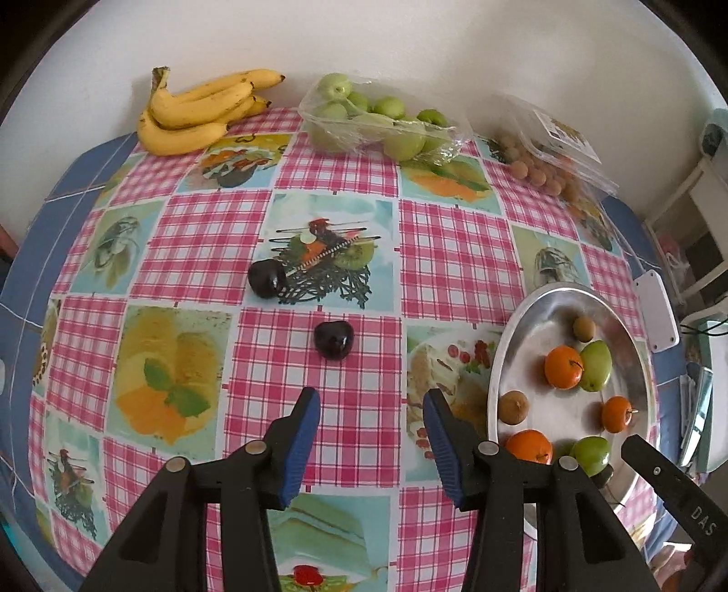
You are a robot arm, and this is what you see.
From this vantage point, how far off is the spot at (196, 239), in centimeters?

It's about 21.7 cm away.

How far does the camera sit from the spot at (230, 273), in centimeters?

Somewhere near 20.9 cm.

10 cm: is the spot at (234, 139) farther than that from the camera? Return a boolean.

true

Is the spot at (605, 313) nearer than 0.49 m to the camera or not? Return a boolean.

true

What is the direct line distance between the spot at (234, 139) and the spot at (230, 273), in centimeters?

22.1 cm

